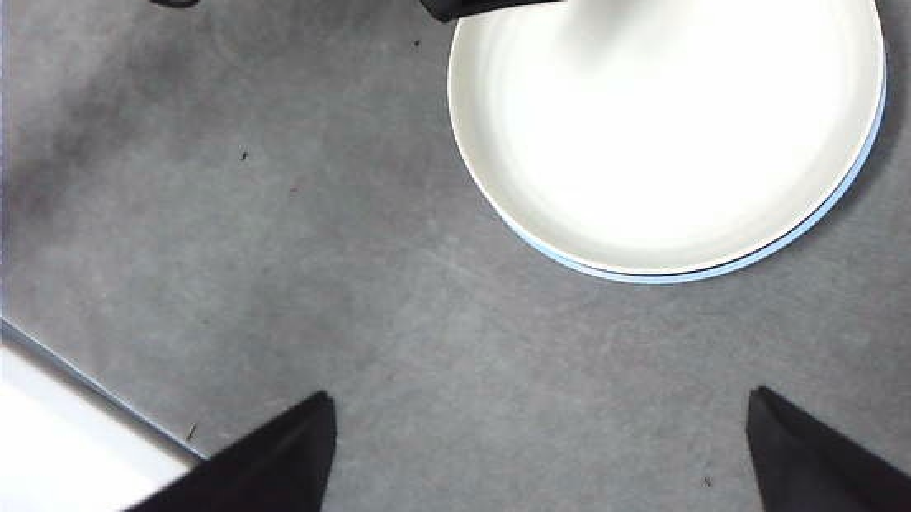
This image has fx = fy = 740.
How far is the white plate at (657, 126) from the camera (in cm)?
36.0
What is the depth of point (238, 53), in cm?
46.4
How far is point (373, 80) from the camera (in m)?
0.432
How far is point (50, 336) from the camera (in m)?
0.439
